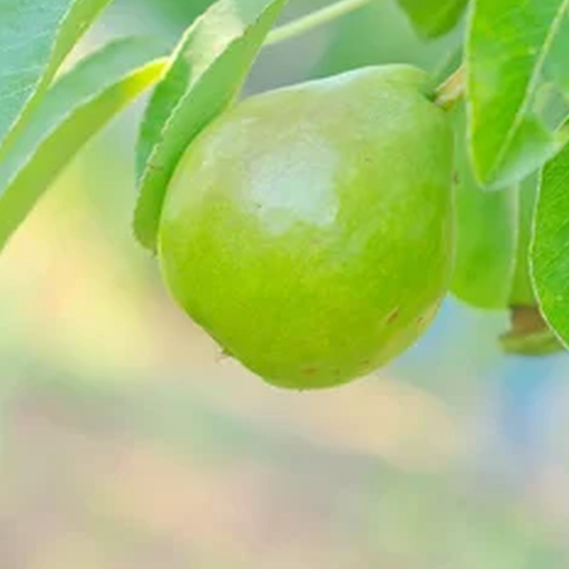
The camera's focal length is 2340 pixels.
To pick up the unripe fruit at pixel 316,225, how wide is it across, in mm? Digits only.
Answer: 47
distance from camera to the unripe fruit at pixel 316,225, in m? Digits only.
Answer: 0.370
